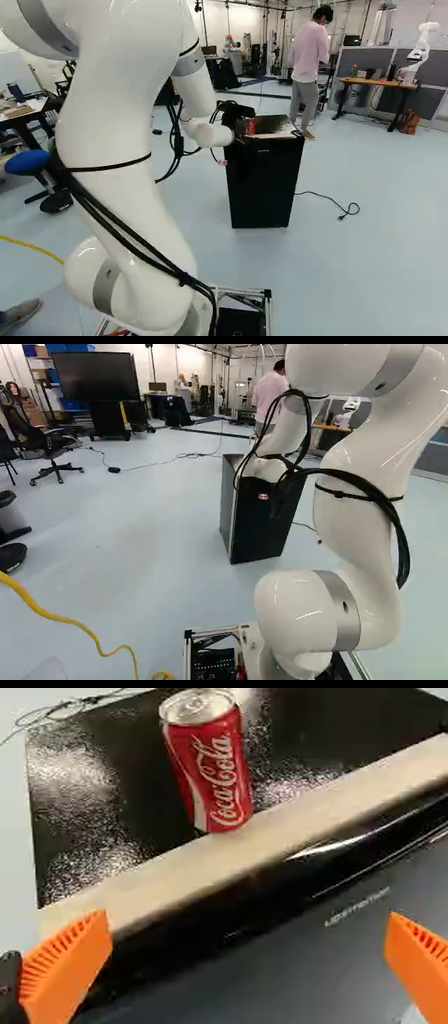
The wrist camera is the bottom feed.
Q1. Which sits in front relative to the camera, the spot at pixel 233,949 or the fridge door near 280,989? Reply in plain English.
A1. That would be the spot at pixel 233,949.

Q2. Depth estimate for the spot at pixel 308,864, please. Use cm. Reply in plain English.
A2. Roughly 28.0 centimeters.

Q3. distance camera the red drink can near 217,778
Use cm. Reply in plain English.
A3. It's roughly 26.5 centimeters from the lens.

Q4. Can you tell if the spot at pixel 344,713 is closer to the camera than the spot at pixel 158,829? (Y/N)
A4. N.

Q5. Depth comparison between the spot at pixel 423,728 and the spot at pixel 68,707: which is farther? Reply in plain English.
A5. The spot at pixel 68,707 is further away.

